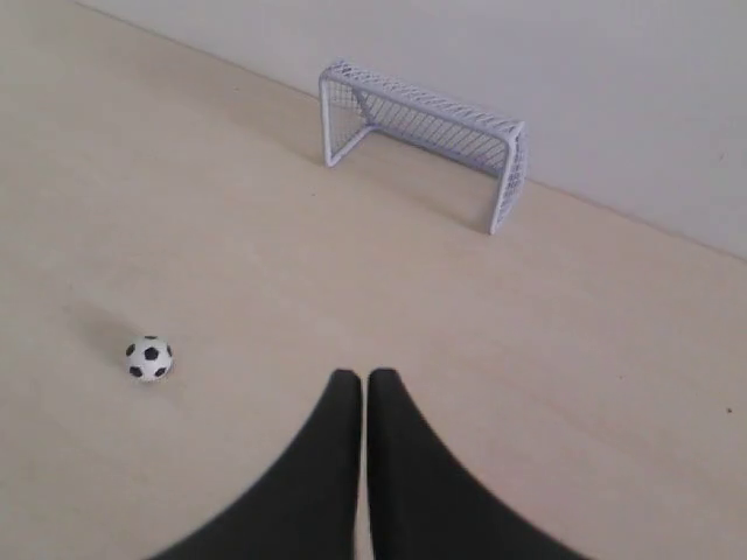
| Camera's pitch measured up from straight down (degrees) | 38 |
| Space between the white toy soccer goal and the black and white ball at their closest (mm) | 262 |
